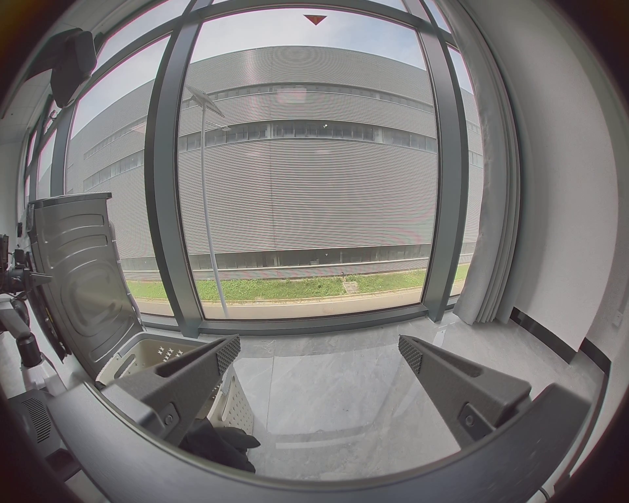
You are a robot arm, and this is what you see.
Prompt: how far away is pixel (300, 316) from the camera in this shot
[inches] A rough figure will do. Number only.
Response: 38

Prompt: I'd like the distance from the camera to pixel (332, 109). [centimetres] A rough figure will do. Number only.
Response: 66

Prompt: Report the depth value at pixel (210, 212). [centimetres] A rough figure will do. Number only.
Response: 74

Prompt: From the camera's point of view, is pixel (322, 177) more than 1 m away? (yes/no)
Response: No

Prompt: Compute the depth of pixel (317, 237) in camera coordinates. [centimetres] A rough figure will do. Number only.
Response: 83

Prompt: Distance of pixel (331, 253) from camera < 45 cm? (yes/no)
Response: No

